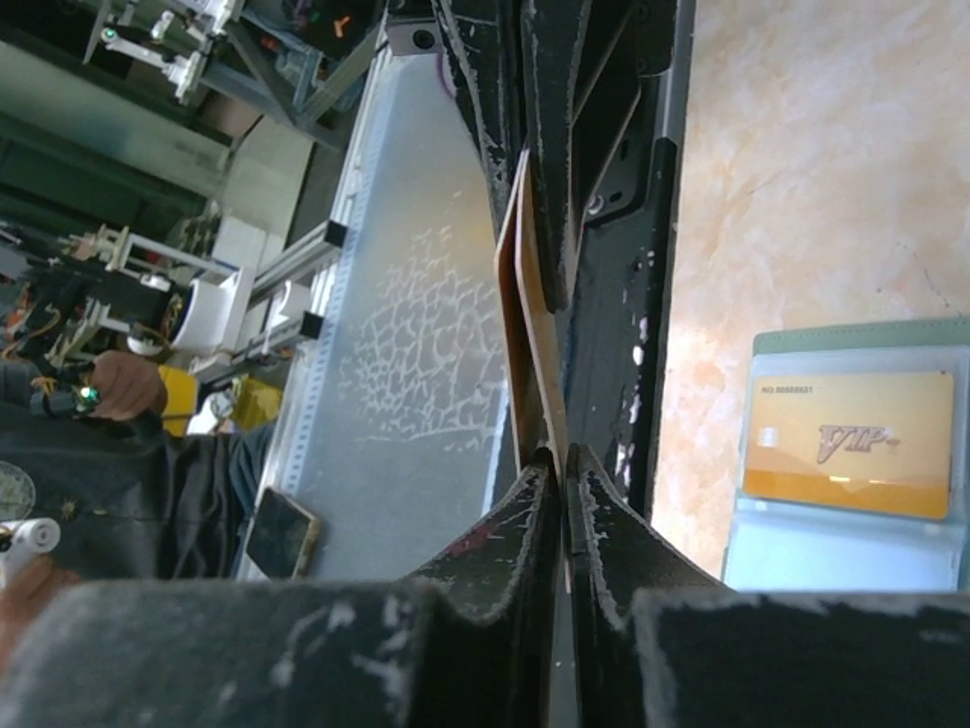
[request] For my lab report, what is the width of the gold card near (847, 431)? Answer in a sentence.
[reply] A grasp on the gold card near (847, 431) requires a jaw opening of about 5.3 cm.
[request] Quick question, how long is the gold card near (847, 431)? Answer in a sentence.
[reply] Lengthwise, the gold card near (847, 431) comes in at around 8.3 cm.
